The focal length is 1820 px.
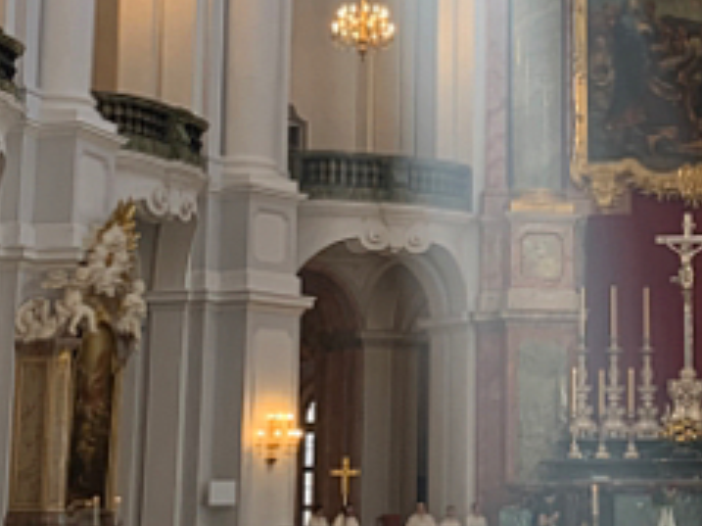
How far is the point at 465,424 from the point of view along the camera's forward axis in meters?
23.8

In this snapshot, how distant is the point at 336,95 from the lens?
2784cm

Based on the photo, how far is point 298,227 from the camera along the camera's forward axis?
23.3m

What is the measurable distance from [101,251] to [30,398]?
161cm

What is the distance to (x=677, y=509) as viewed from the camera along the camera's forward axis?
20.5 meters

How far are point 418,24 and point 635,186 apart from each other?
4966 millimetres

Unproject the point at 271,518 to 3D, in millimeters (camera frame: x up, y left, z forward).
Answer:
(-3053, 933, 21843)

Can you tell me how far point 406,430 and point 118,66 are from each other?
8.01 m

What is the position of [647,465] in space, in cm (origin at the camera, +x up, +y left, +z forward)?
(-241, -353, 2135)

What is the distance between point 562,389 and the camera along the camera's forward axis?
23161 mm

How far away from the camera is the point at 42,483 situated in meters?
18.3

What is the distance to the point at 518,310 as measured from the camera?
23.4 metres

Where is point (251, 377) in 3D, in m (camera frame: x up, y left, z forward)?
(-1.36, 1.17, 21.77)

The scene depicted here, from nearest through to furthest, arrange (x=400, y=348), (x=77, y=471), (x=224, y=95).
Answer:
(x=77, y=471)
(x=224, y=95)
(x=400, y=348)

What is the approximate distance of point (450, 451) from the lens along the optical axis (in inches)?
941

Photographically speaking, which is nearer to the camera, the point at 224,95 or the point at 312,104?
the point at 224,95

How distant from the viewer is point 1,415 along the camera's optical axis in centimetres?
1761

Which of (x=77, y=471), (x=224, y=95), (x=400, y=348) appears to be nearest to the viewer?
(x=77, y=471)

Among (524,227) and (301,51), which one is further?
(301,51)

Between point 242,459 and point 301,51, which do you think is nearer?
point 242,459

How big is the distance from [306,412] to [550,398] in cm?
676

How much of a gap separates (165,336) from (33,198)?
12.6 ft

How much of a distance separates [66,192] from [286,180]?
15.8 feet
